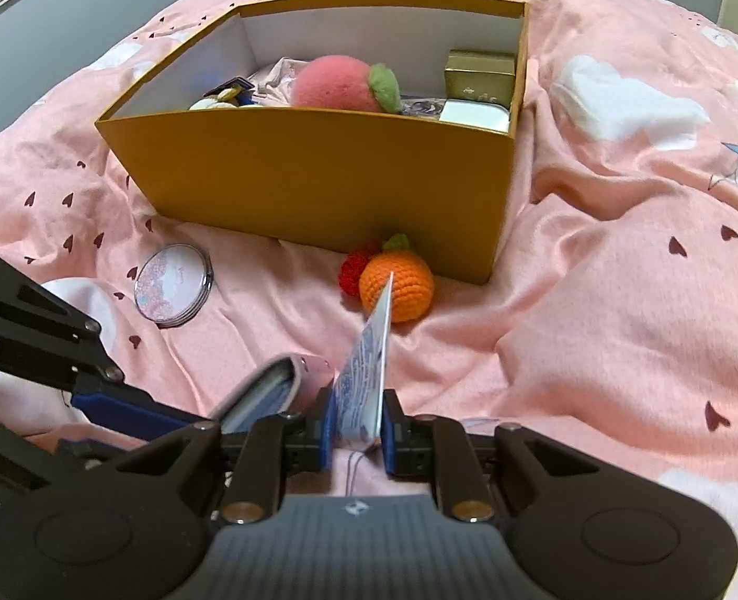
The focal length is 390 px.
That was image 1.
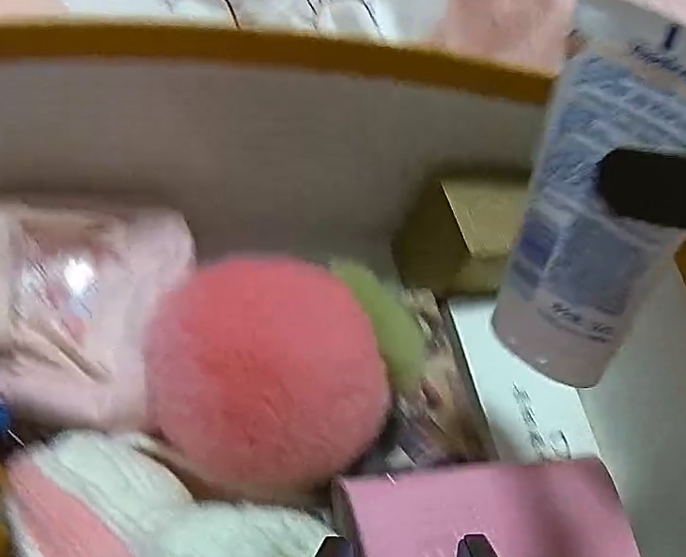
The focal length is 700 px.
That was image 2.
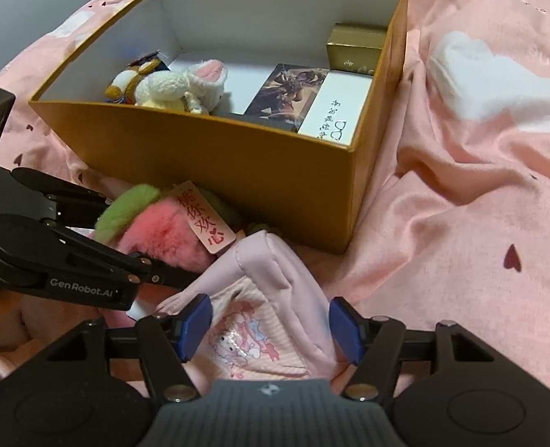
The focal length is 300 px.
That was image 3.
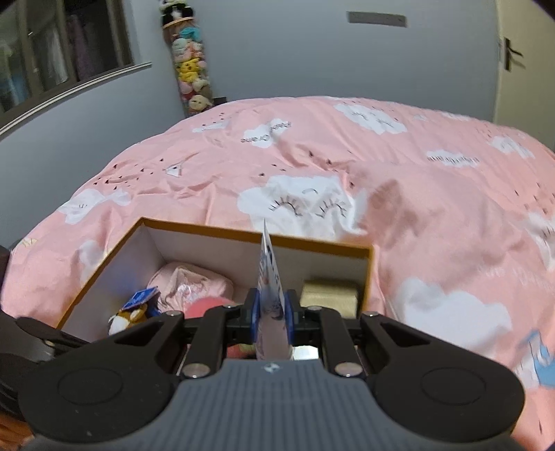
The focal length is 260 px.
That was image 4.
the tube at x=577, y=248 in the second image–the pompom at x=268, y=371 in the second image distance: 0.094 m.
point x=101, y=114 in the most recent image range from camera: 1.281 m.
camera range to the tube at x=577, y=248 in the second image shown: 0.187 m.
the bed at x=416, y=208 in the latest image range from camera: 0.292 m.
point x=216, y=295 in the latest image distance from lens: 0.314 m.
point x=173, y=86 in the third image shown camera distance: 0.227 m.
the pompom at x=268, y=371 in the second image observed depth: 0.201 m.
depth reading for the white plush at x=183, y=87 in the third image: 0.232 m.
